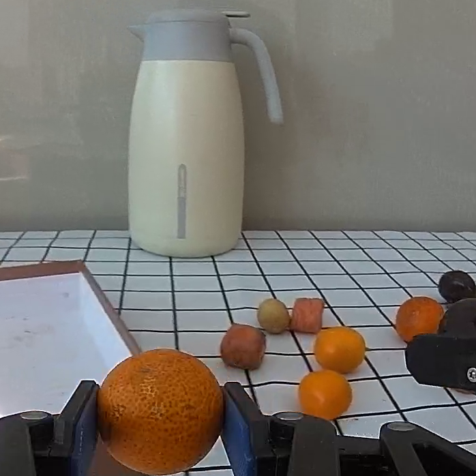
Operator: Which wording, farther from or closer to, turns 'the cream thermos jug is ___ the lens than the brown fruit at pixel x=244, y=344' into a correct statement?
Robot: Farther from
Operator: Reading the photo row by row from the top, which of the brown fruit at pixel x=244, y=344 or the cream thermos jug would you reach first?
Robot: The cream thermos jug
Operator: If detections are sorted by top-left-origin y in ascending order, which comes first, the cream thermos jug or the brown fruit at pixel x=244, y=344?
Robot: The cream thermos jug
